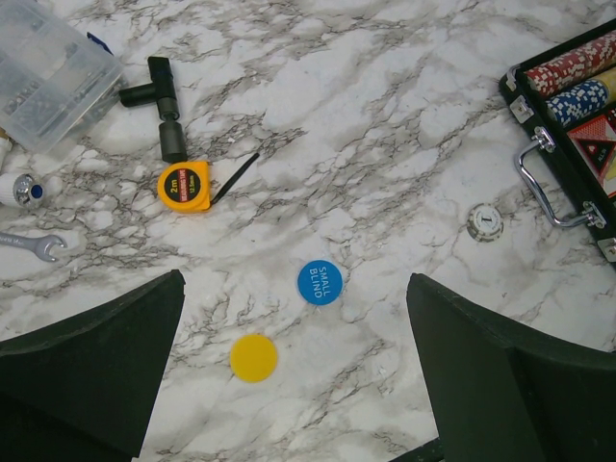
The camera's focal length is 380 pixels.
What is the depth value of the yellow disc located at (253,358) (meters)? about 0.403 meters
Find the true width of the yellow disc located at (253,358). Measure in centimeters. about 4.9 centimeters
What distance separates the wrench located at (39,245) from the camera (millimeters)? about 408 millimeters
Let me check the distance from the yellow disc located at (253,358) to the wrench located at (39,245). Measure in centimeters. about 26.4 centimeters
